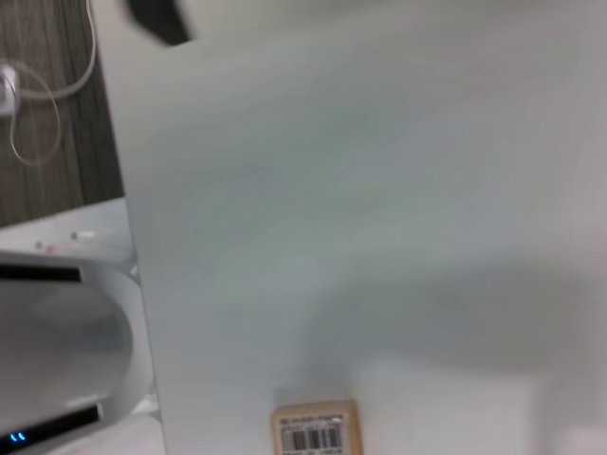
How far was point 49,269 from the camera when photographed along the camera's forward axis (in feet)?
2.049

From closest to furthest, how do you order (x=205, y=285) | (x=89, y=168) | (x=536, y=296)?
1. (x=536, y=296)
2. (x=205, y=285)
3. (x=89, y=168)

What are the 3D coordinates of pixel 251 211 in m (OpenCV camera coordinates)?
(-0.024, -0.007, 0.238)

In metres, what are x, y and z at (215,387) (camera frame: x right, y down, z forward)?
(-0.038, 0.064, 0.234)

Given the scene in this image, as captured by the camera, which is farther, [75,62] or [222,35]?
[75,62]

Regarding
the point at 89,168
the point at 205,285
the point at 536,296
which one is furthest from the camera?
the point at 89,168

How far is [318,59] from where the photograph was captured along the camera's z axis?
23.9cm

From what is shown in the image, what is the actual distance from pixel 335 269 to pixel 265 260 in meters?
0.030

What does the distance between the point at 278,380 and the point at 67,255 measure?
69.9 centimetres

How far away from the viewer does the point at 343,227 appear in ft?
0.751

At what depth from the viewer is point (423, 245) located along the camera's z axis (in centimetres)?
22.1

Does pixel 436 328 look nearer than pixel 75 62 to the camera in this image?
Yes

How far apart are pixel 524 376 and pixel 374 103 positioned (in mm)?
118

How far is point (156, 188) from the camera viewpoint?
0.818 ft

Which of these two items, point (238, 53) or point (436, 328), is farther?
point (238, 53)

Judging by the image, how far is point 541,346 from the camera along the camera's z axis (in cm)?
20.7

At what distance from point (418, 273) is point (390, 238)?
0.057 ft

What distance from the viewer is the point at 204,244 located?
0.792 feet

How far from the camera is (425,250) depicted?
0.724 ft

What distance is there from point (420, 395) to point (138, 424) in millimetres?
652

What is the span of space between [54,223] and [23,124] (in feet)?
1.677

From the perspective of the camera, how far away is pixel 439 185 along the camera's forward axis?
22.2 centimetres

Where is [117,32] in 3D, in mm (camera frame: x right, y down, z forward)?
(-87, -89, 262)
